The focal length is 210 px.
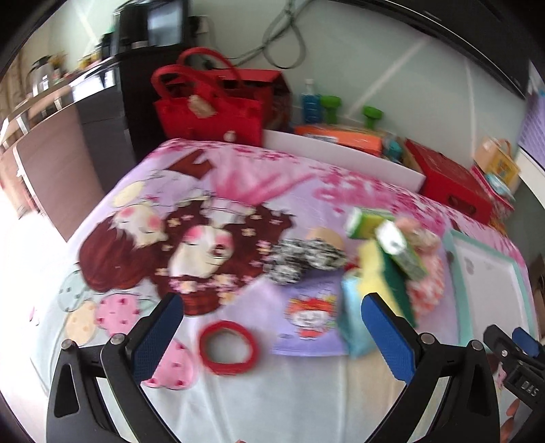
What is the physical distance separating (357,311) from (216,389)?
0.502 feet

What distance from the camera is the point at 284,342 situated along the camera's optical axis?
0.17m

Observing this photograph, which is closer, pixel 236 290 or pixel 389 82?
pixel 236 290

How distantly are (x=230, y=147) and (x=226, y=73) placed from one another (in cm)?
20.4

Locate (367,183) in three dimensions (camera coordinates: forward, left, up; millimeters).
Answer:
(396, -199, 106)

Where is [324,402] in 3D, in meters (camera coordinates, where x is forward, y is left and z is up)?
(0.145, -0.050, -0.158)

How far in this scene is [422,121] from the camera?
0.53 m

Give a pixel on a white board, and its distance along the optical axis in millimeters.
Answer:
(341, 157), 441 millimeters

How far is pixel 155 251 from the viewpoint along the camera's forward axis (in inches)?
9.47

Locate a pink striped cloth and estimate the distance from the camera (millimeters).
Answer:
(429, 283), 182 millimeters

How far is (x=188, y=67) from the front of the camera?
0.810ft

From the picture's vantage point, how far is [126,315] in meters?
0.18

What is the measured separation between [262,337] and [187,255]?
0.14m

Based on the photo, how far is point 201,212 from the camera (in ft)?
0.96

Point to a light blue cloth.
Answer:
(353, 324)

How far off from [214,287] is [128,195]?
223mm

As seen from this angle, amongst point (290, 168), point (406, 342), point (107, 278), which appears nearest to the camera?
point (406, 342)

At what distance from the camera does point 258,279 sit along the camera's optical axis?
0.763ft

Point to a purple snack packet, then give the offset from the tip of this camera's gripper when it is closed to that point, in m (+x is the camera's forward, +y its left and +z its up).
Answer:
[308,314], offset (0.046, -0.034, -0.037)

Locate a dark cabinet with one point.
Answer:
(99, 136)

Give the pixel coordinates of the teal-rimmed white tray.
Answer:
(523, 296)

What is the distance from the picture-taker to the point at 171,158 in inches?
14.59

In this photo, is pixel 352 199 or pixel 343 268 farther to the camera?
pixel 352 199
